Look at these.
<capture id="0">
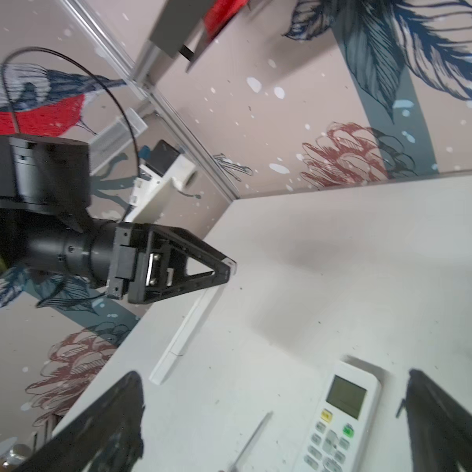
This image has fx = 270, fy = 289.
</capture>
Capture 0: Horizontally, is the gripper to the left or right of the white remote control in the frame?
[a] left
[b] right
a
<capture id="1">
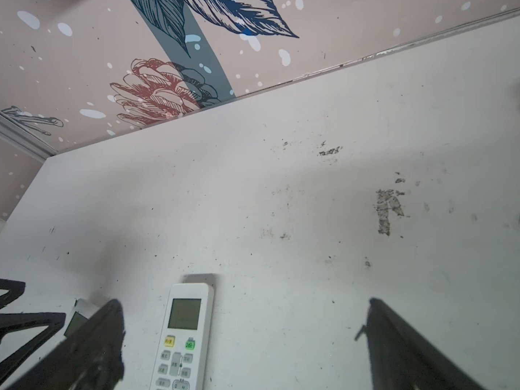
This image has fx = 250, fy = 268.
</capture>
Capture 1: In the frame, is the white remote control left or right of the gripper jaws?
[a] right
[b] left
b
